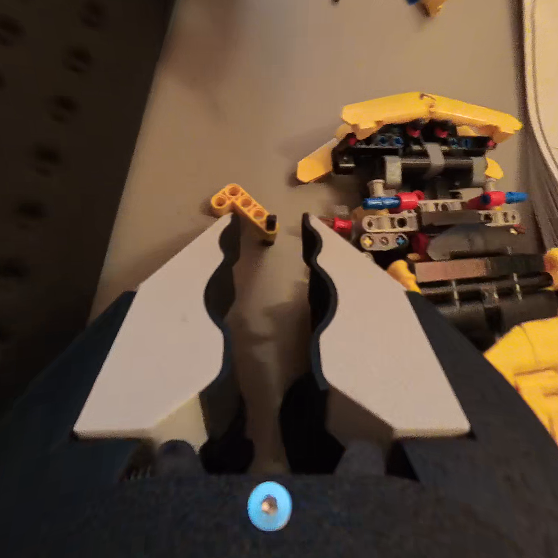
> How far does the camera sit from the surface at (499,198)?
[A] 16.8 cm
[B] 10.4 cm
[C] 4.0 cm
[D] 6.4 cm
A
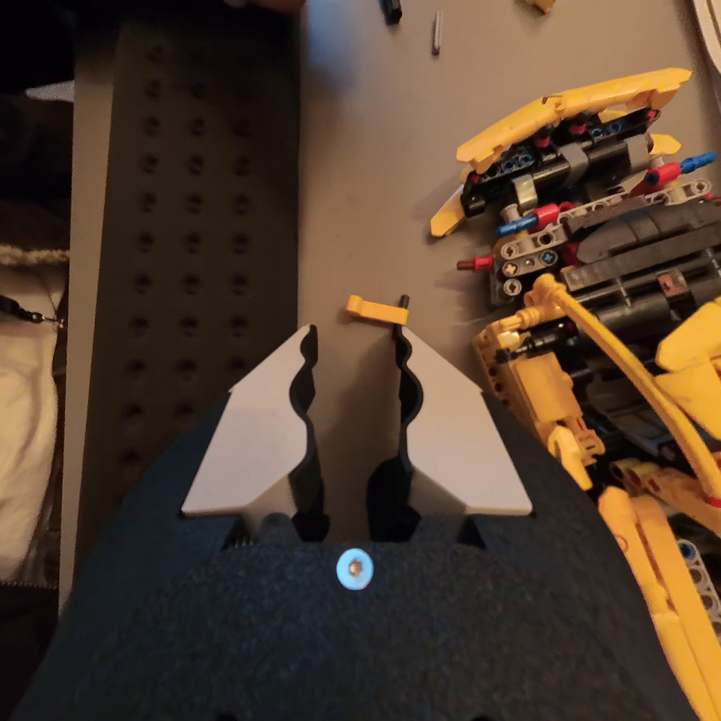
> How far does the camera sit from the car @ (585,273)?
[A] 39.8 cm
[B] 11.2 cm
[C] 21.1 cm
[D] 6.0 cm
B
